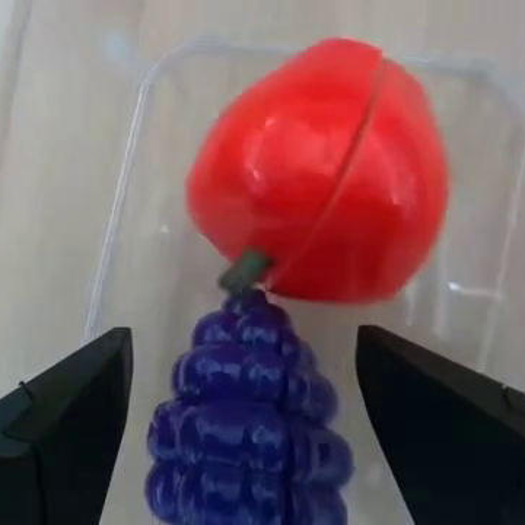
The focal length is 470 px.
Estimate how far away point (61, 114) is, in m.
0.176
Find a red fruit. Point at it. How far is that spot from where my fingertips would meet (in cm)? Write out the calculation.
Where the fingertips would meet: pixel (243, 345), depth ~ 10.9 cm
Red fruit: pixel (317, 184), depth ~ 9.7 cm
Ahead = object depth - fingertip depth = 9.7 - 10.9 = -1.2 cm
Right of the fingertips ~ 1.4 cm
Down from the fingertips ~ -3.5 cm
Distance = sqrt(ahead**2 + right**2 + down**2) = sqrt((-1.2)**2 + 1.4**2 + (-3.5)**2) = 4.0 cm
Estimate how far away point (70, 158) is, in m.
0.174
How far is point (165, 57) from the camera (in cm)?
16.8
